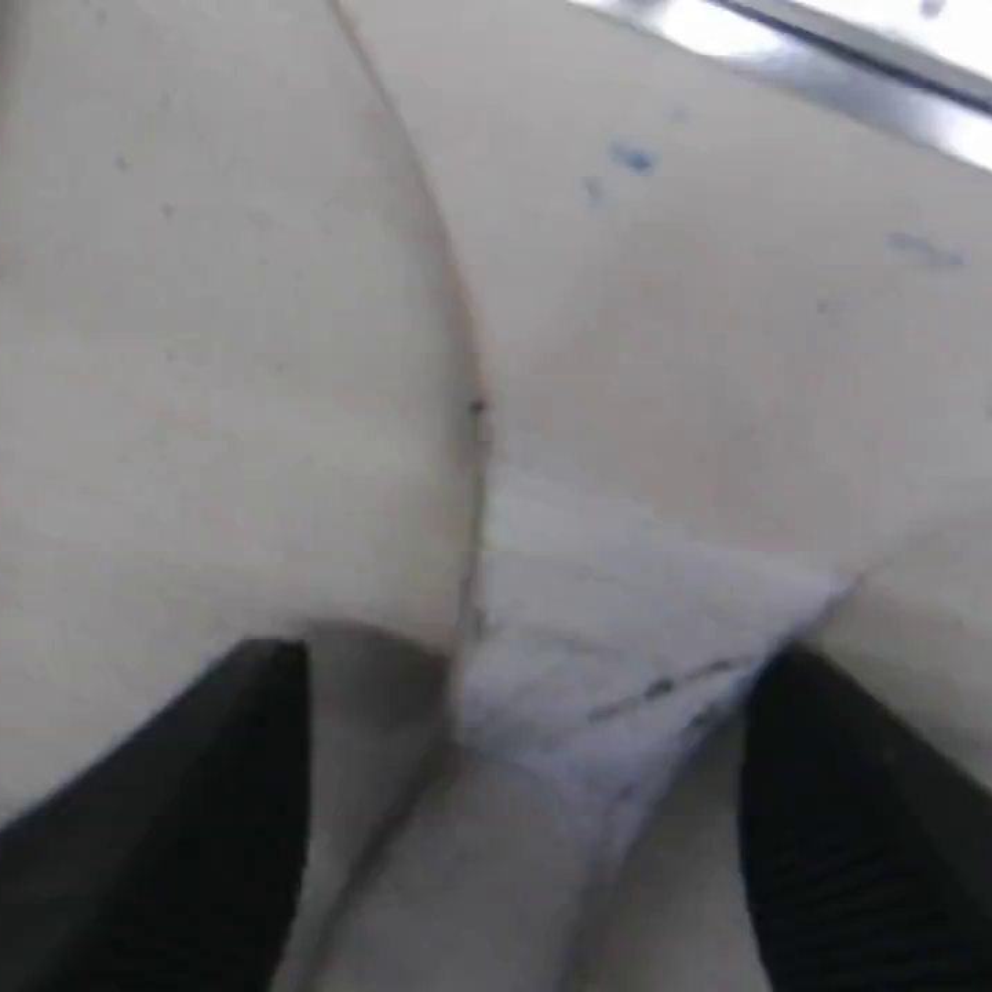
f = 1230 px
How much left-right adjustment before the fingers are lined up with the paintbrush at [729, 360]?

right 0.017 m

Per the end effector's camera, does it need to go up or down to point at the paintbrush at [729, 360]?

up

